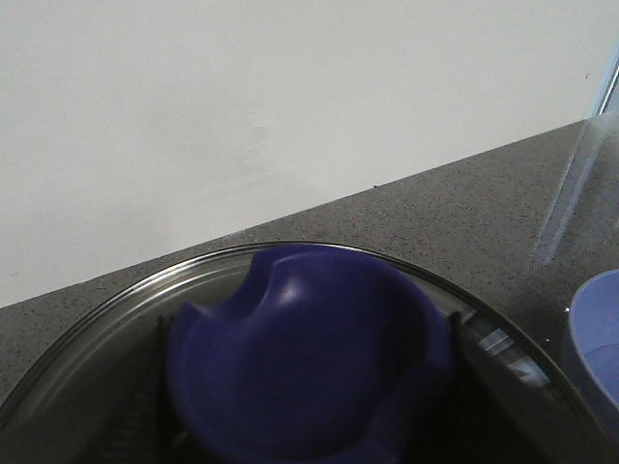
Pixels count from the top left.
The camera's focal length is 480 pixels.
Say which is nearer to the lens: pixel <521, 428> or pixel <309, 367>. Answer in a sentence. Pixel <521, 428> is closest.
Say which is nearer to the lens: pixel <263, 26> or pixel <404, 230>. Answer in a sentence. Pixel <263, 26> is closest.
Say which is nearer to the lens: pixel <306, 43> or pixel <503, 217>. Answer in a sentence. Pixel <306, 43> is closest.
Is pixel <187, 24> out past 200mm from the camera? (yes/no) yes
Estimate the real-world distance between pixel <187, 24> and pixel <503, 217>. Answer in a sentence. My estimate is 335mm.
